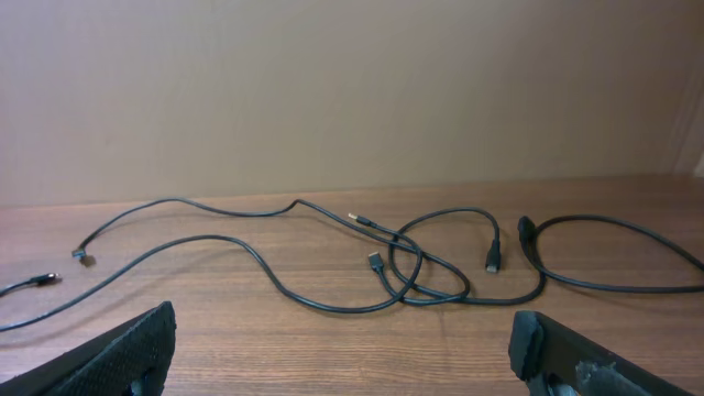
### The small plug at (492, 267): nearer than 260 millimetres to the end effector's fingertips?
No

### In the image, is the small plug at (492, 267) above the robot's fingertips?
Yes

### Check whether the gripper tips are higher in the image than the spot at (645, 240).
No

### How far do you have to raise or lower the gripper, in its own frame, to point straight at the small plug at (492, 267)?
167 millimetres down

